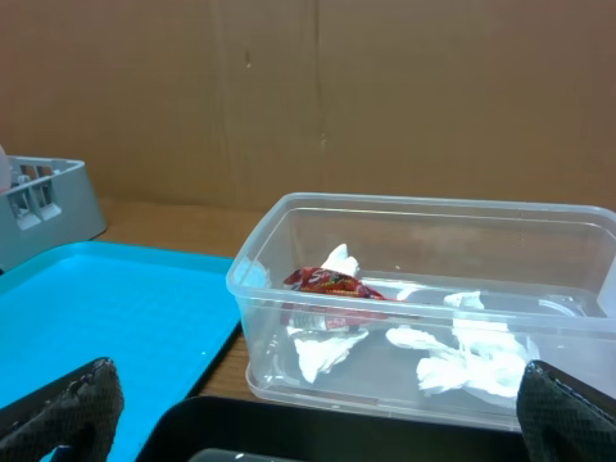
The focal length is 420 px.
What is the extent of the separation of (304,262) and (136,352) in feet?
0.63

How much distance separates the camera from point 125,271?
20.27 inches

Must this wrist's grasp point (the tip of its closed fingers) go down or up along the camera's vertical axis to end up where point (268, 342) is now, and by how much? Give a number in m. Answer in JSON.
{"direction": "down", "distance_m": 0.047}

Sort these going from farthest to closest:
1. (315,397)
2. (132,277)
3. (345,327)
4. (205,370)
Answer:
(132,277) → (205,370) → (315,397) → (345,327)

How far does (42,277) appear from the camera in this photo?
1.667 ft

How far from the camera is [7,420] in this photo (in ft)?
0.22

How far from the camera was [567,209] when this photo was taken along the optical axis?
0.38m

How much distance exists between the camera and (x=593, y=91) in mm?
485

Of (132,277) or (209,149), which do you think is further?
(209,149)

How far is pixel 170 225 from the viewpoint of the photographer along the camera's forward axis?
64.4 cm

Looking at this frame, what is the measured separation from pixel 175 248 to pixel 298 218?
8.75 inches

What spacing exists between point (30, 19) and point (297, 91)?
17.33 inches

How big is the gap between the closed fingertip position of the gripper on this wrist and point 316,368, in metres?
0.23

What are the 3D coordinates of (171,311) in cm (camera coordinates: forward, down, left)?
(43.7, 8.4, 14.2)

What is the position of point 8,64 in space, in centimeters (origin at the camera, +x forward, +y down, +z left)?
(69.5, -27.6, 49.8)

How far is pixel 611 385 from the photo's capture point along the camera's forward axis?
26.2cm

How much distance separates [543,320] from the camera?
24.1cm

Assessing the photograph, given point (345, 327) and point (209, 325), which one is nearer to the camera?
point (345, 327)

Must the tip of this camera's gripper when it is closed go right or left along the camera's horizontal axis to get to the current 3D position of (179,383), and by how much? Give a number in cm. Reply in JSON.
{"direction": "left", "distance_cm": 10.8}

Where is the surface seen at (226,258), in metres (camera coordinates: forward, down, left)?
(0.499, 0.033, 0.097)

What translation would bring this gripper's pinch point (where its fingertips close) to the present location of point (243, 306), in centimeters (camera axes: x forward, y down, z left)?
(19.5, 1.7, 4.6)

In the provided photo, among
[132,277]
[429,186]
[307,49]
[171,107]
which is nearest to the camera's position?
[132,277]

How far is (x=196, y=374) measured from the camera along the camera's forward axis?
342 millimetres

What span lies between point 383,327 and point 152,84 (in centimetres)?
54.8

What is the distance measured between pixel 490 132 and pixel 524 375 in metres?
0.51

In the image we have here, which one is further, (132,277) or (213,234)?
(213,234)

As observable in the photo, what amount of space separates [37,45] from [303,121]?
0.45 metres
